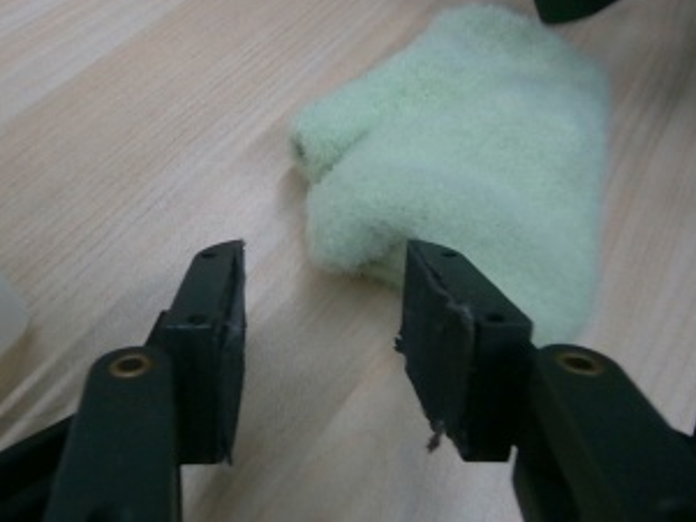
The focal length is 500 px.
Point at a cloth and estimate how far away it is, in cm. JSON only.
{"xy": [477, 142], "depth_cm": 11.7}
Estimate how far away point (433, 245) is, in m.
0.088
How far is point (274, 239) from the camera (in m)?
0.131
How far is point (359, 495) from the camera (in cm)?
10.6
